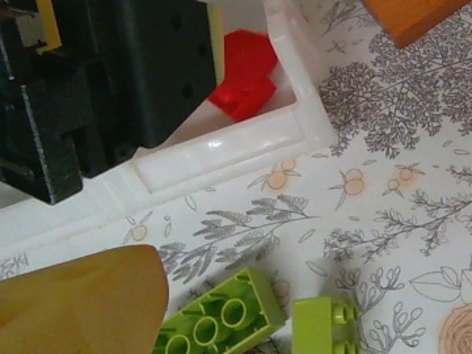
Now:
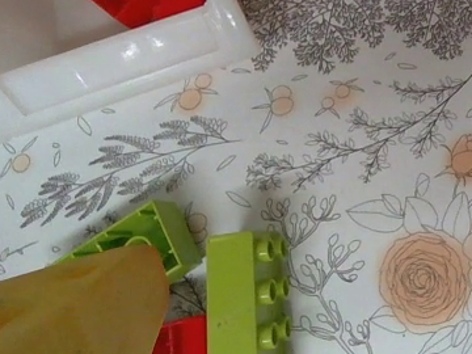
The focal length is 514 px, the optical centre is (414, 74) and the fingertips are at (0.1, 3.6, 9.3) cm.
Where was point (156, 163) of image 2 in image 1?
[248, 235]
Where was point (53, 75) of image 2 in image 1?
[174, 160]
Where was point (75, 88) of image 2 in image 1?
[190, 171]
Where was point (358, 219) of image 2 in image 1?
[420, 289]
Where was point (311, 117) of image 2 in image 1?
[379, 196]
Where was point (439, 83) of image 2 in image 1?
out of view
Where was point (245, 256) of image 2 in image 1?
[324, 318]
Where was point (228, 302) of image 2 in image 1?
out of view
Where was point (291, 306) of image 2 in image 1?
out of view
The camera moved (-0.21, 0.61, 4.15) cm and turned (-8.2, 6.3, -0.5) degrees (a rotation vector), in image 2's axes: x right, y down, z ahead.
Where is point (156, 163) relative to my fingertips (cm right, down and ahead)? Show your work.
In image 1: (248, 235)
Lens distortion: small
Corrected for the turn = (248, 235) rotated by (8.2, -6.3, 0.5) degrees = (189, 160)
Shift in x = 189 - 156 = 33 px
Pixels from centre = 189 - 414 = -225 px
Depth = (focal length * move right - pixels from centre * move ahead) / shift = (514 * (-0.21) - (-225) * 4.15) / 33 = (-107.94 - (-933.75)) / 33 = 825.81 / 33 = 25.0 cm
Right of the camera: about -12.7 cm
Down from the camera: about 4.4 cm
Offset = (right, down, depth) - fingertips = (-12.7, 4.4, 25.0) - (0.1, 3.6, 9.3) = (-12.8, 0.8, 15.7) cm
Would the fingertips close on that exact spot? no
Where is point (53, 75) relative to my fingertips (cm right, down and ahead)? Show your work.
In image 1: (174, 160)
Lens distortion: small
Corrected for the turn = (174, 160) rotated by (8.2, -6.3, 0.5) degrees = (105, 86)
Shift in x = 105 - 53 = 52 px
Pixels from centre = 105 - 414 = -309 px
Depth = (focal length * move right - pixels from centre * move ahead) / shift = (514 * (-0.21) - (-309) * 4.15) / 52 = (-107.94 - (-1282.35)) / 52 = 1174.41 / 52 = 22.6 cm
Right of the camera: about -16.1 cm
Down from the camera: about 0.0 cm
Offset = (right, down, depth) - fingertips = (-16.1, 0.0, 22.6) - (0.1, 3.6, 9.3) = (-16.2, -3.6, 13.3) cm
Would the fingertips close on that exact spot? no
